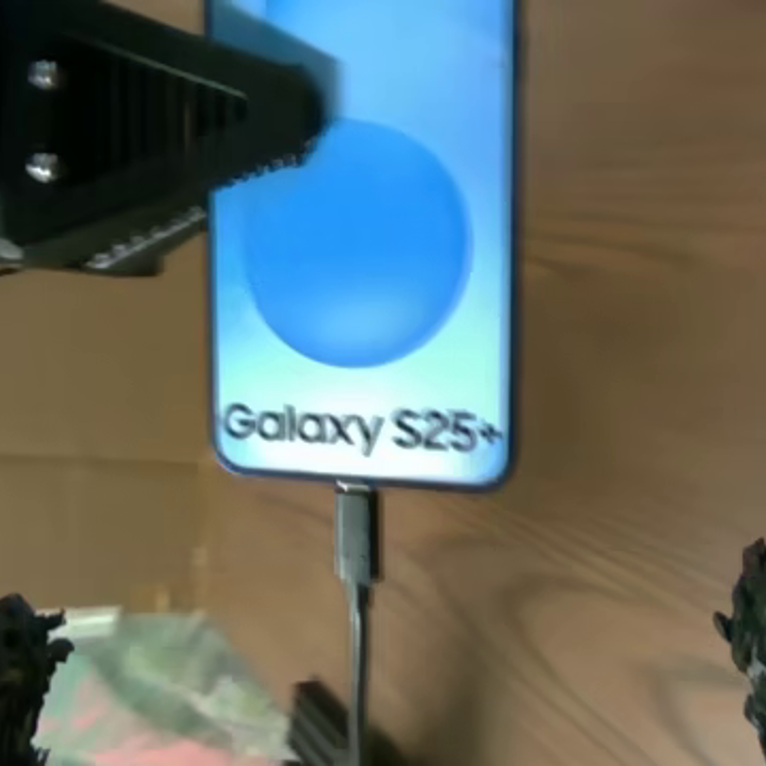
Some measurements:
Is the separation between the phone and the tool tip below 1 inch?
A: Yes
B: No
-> B: No
